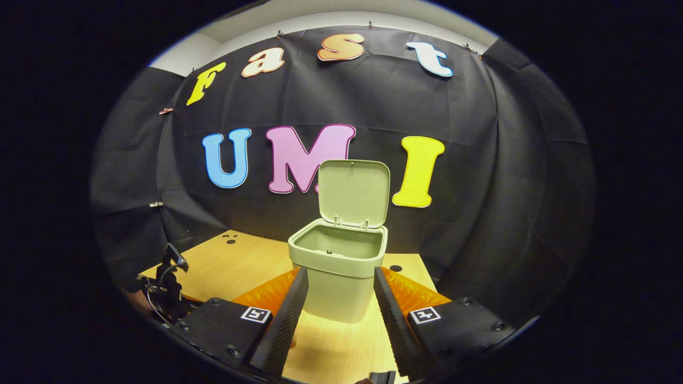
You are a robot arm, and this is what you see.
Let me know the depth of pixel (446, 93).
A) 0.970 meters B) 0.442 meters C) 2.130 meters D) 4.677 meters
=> B
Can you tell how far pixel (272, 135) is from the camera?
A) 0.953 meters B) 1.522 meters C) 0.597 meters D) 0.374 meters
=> C
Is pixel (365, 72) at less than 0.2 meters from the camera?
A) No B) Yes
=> A
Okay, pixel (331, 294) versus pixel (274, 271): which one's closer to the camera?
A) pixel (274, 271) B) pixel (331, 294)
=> B
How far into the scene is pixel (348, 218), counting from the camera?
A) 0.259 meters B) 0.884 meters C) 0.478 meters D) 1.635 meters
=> C
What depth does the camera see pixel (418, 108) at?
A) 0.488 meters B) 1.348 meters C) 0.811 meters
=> A
